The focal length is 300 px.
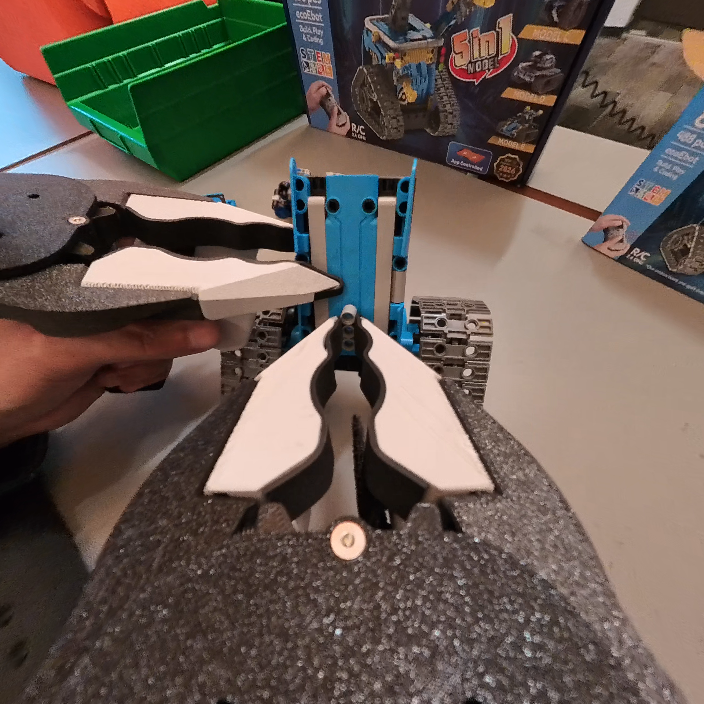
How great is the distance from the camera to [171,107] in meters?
0.327

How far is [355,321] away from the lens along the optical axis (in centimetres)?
12.8

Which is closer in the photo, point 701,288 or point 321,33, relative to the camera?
point 701,288

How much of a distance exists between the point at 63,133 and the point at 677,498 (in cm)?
83.7

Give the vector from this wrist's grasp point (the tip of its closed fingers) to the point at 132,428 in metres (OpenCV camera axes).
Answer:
(-0.164, 0.072, 0.069)

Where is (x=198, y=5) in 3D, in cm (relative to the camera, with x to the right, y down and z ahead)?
(-23.4, -52.7, 44.9)

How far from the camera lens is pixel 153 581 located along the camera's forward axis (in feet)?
0.163

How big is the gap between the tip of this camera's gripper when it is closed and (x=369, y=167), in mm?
324

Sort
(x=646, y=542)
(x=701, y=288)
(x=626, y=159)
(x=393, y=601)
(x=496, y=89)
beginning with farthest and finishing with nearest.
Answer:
(x=626, y=159) → (x=496, y=89) → (x=701, y=288) → (x=646, y=542) → (x=393, y=601)

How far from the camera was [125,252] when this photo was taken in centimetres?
12.5

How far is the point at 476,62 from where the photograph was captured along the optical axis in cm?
28.0

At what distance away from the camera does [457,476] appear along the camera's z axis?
66 mm

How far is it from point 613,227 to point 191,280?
13.92 inches

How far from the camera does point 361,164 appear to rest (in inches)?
15.34

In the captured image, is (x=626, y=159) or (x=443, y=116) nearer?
(x=443, y=116)

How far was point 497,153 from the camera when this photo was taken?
13.10 inches

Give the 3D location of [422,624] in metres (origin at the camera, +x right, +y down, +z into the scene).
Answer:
(0.010, 0.039, 0.042)

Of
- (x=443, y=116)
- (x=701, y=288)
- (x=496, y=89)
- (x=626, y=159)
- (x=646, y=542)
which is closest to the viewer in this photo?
(x=646, y=542)

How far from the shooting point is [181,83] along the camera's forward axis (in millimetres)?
321

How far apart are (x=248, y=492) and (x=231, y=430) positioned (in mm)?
19

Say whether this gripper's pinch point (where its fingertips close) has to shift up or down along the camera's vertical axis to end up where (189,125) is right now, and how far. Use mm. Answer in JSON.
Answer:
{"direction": "up", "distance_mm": 254}

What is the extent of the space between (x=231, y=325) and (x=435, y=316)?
4.23 inches

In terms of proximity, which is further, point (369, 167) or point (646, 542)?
point (369, 167)

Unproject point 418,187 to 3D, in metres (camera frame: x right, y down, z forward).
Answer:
(0.081, -0.199, 0.358)

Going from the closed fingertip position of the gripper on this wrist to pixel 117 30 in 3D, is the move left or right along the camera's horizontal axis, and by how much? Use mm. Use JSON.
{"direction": "left", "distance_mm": 316}

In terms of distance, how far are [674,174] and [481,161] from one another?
6.96 inches

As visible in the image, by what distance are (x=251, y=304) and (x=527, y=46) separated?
333 millimetres
